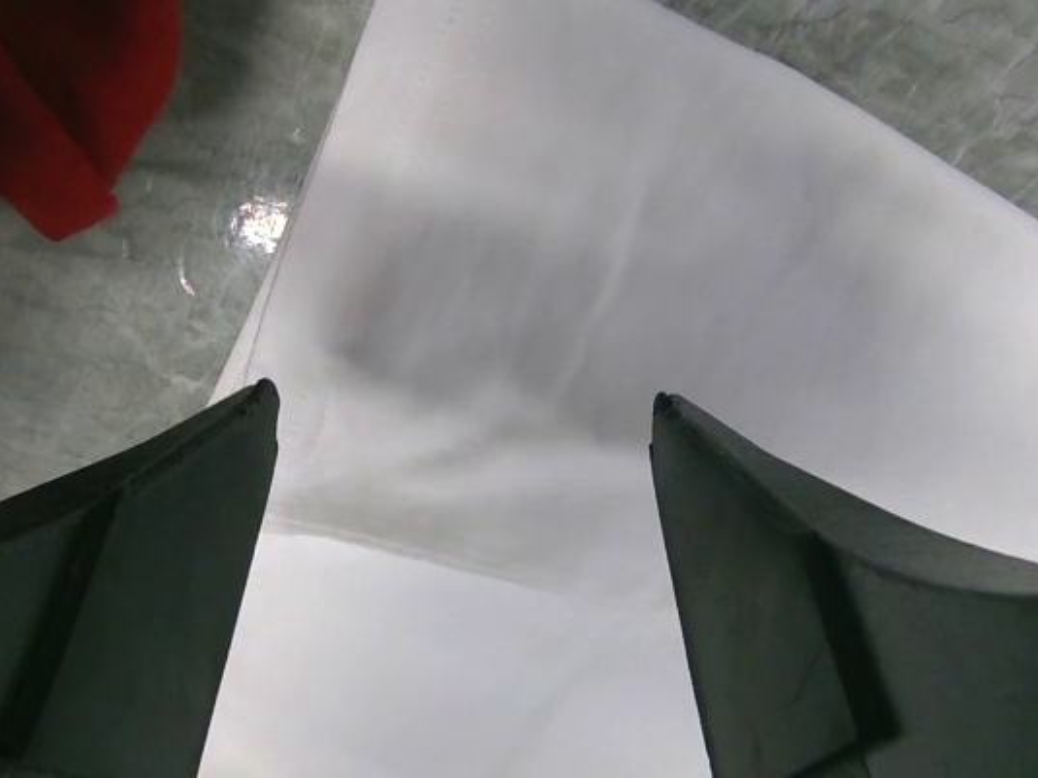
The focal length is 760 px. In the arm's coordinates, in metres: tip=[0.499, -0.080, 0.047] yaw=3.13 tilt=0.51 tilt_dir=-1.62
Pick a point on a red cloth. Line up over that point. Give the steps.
Red cloth: at (82, 10)
Going straight down, the gripper lands at: (466, 342)
Offset right in the picture ≈ -0.056 m
Offset up in the picture ≈ 0.071 m
Picture right, in the arm's axes = (cos(yaw), sin(yaw)) = (cos(3.13), sin(3.13)) = (-1.000, 0.012)
Picture up, in the arm's axes = (-sin(yaw), cos(yaw)) = (-0.012, -1.000)
Move = offset right * picture right + offset up * picture up = -0.056 * (-1.000, 0.012) + 0.071 * (-0.012, -1.000) = (0.055, -0.072) m
Goal = tip + move = (0.499, -0.080) + (0.055, -0.072) = (0.554, -0.152) m
Distance to move = sqrt(0.055^2 + (-0.072)^2) = 0.091 m
Already lined up (within 0.02 m)? 0.091 >= 0.02, so no
